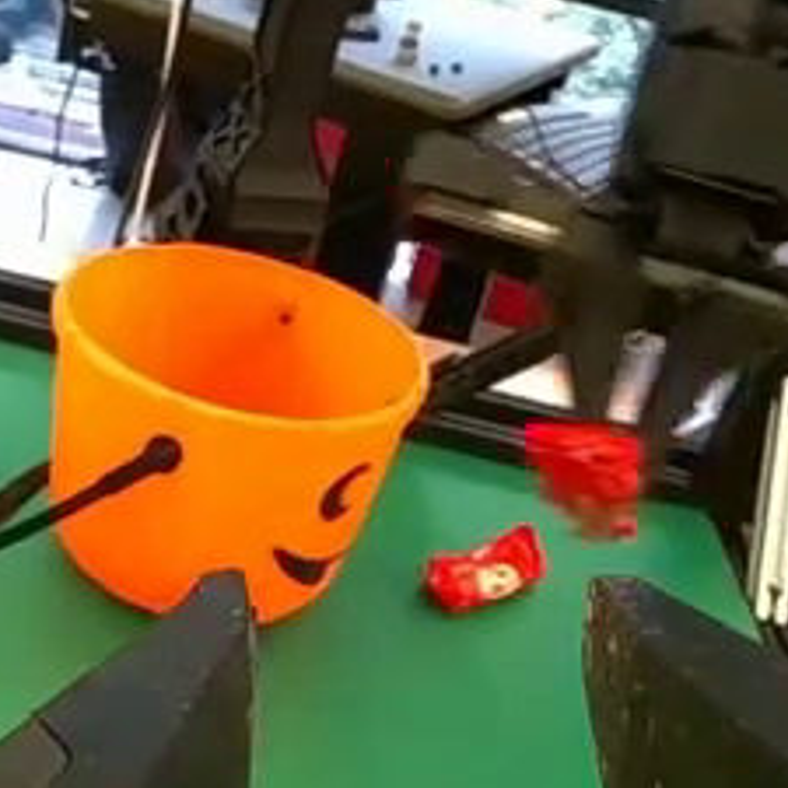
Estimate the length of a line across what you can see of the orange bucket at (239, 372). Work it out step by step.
Actual size ≈ 15.0 cm
Opposite edges: (53, 382), (361, 519)
Size in pixels = √((361 − 53)² + (519 − 382)²) = 337 px
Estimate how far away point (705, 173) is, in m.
0.34
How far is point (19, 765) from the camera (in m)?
0.07
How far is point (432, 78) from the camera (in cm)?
105.5
